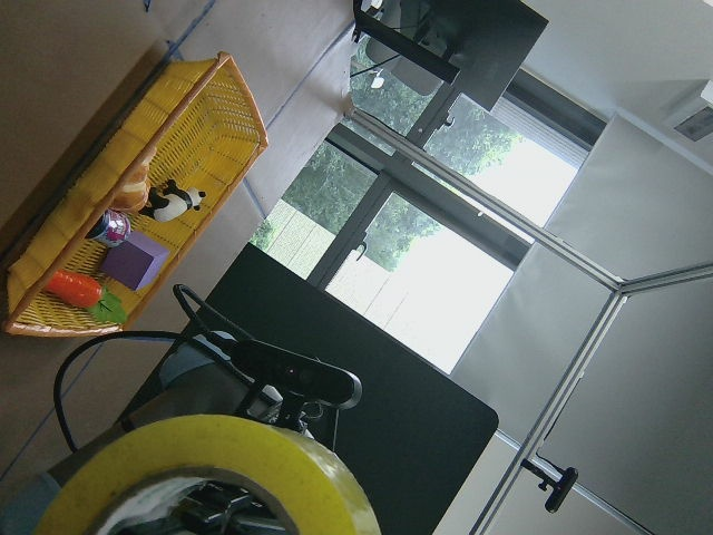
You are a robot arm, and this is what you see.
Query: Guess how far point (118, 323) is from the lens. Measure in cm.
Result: Approx. 79.0 cm.
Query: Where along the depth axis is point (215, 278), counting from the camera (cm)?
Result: Approx. 135.3 cm.
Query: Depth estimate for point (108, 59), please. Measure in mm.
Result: Approx. 541 mm.
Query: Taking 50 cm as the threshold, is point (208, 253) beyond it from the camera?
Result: Yes.
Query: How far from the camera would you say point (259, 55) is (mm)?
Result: Approx. 832 mm.
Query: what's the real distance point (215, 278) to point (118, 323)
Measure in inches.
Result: Approx. 22.3 in.
